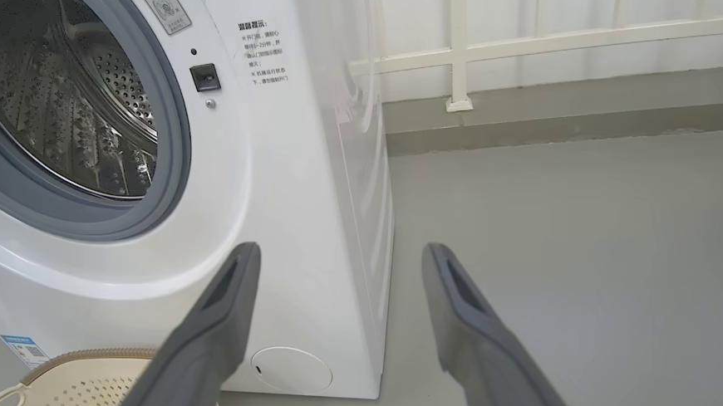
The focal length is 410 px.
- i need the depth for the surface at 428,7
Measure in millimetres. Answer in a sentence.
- From where the picture was taken, the surface at 428,7 is about 1035 millimetres away.
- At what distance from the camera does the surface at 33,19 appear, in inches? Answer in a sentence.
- The z-distance from the camera to the surface at 33,19 is 21.6 inches.
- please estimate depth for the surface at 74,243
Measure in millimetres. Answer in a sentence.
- From where the picture was taken, the surface at 74,243 is about 457 millimetres away.
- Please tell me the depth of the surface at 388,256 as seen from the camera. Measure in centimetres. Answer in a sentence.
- The distance from the camera to the surface at 388,256 is 67.3 centimetres.
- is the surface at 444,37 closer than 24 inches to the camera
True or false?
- False.
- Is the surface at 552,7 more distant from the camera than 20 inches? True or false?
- True.
